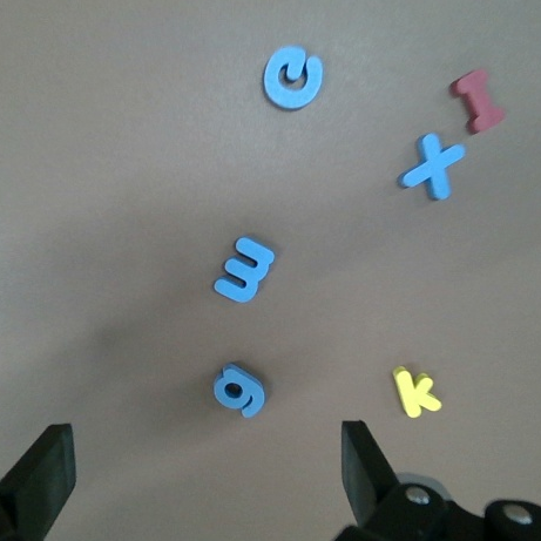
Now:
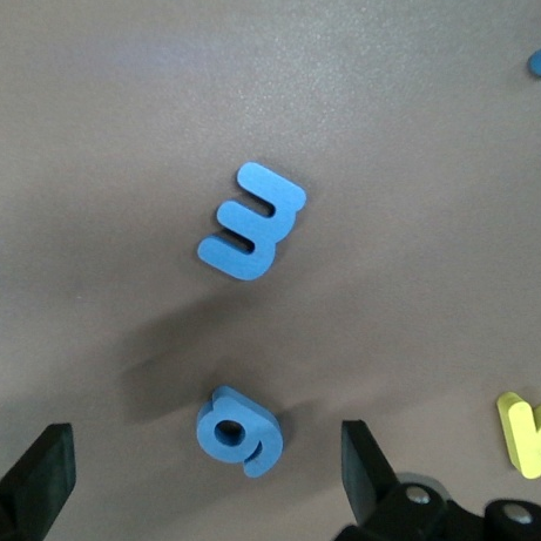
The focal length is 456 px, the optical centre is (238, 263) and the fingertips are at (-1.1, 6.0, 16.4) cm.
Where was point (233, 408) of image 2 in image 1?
[235, 376]
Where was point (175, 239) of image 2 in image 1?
[200, 279]
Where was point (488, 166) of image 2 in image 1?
[378, 235]
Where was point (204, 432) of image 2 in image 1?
[218, 390]
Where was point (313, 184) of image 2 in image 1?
[278, 249]
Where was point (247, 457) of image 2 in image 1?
[243, 405]
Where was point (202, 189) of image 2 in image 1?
[215, 251]
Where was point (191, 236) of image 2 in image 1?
[210, 277]
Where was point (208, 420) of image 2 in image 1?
[220, 383]
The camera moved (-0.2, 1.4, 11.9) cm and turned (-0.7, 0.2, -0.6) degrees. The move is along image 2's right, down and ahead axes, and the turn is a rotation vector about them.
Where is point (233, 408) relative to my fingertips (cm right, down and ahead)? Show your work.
In image 1: (235, 376)
Lens distortion: small
Corrected for the turn = (235, 376) rotated by (0.7, -0.2, 0.6) degrees = (232, 370)
Disparity in y = 370 - 408 = -38 px
Pixels from centre = 370 - 263 = 107 px
Depth = (focal length × move down - pixels from centre × move ahead) / disparity = (456 × 1.4 - 107 × 11.9) / (-38) = (638.4 - 1273.3) / (-38) = -634.9 / (-38) = 16.7 cm
Right of the camera = (x - centre x) × depth / focal length = (233 - 238) × 16.7 / 456 = -0.2 cm
Down from the camera = (y - centre y) × depth / focal length = (408 - 263) × 16.7 / 456 = 5.3 cm
From the fingertips = (right, down, depth) - fingertips = (-0.2, 5.3, 16.7) - (-1.1, 6.0, 16.4) = (0.9, -0.7, 0.3) cm
Would the fingertips close on that exact spot? yes
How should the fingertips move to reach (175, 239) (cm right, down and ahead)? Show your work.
In image 1: (200, 279)
Lens distortion: small
Corrected for the turn = (200, 279) rotated by (0.7, -0.2, 0.6) degrees = (198, 273)
Disparity in y = 273 - 239 = 34 px
Pixels from centre = 273 - 263 = 10 px
Depth = (focal length × move down - pixels from centre × move ahead) / disparity = (456 × 1.4 - 10 × 11.9) / 34 = (638.4 - 119) / 34 = 519.4 / 34 = 15.3 cm
Right of the camera = (x - centre x) × depth / focal length = (175 - 238) × 15.3 / 456 = -2.1 cm
Down from the camera = (y - centre y) × depth / focal length = (239 - 263) × 15.3 / 456 = -0.8 cm
From the fingertips = (right, down, depth) - fingertips = (-2.1, -0.8, 15.3) - (-1.1, 6.0, 16.4) = (-1.0, -6.8, -1.1) cm
Would the fingertips close on that exact spot? no
